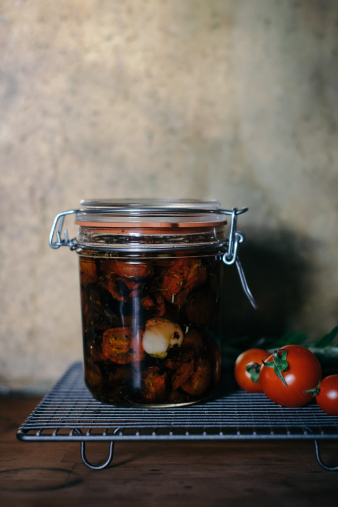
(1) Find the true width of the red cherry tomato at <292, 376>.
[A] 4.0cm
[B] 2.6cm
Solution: [A]
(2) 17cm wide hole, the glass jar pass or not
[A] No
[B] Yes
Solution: [B]
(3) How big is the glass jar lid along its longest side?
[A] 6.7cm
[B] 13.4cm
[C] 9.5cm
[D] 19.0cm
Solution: [C]
